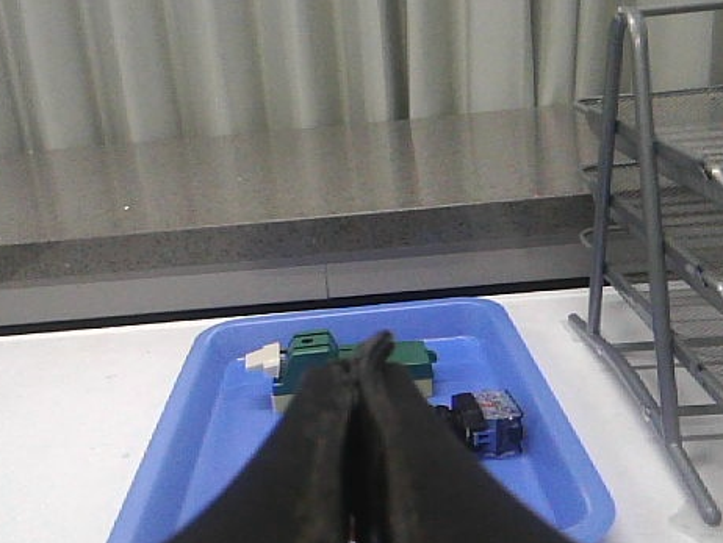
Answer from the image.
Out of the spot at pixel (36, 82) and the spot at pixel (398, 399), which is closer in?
I'd say the spot at pixel (398, 399).

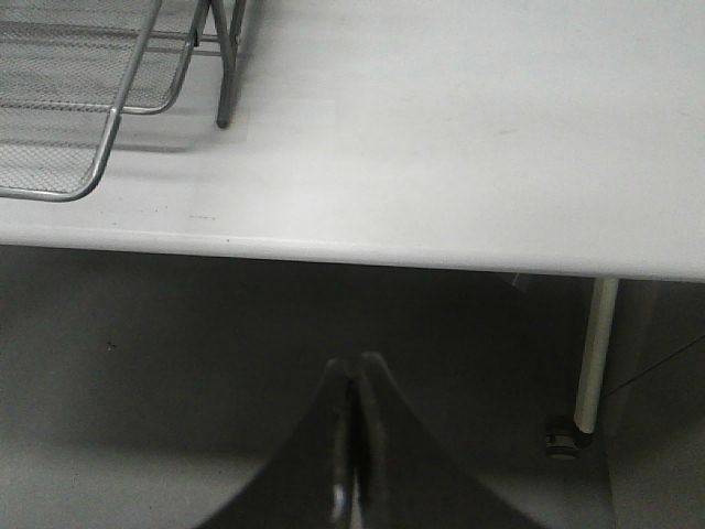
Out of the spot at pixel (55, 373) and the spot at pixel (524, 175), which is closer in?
I'd say the spot at pixel (524, 175).

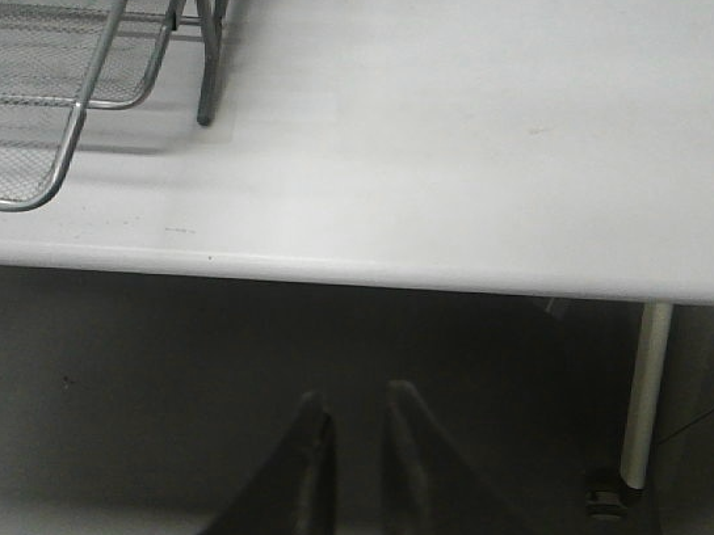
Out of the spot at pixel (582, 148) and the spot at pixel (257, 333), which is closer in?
I'd say the spot at pixel (582, 148).

